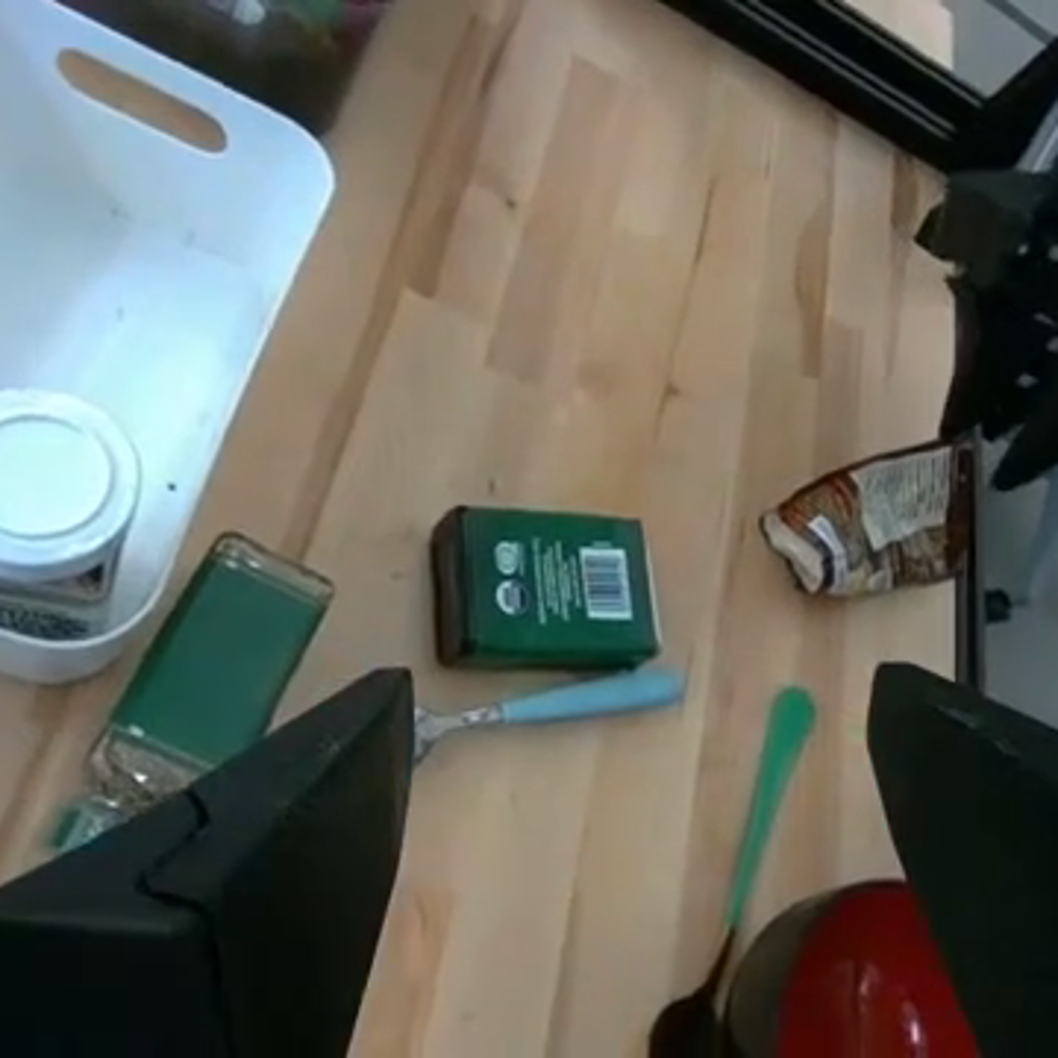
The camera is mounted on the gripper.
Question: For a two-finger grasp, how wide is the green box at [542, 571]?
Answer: 6.0 centimeters

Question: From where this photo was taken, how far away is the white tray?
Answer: 34.4 centimeters

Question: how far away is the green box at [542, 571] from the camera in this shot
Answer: 36.3 centimeters

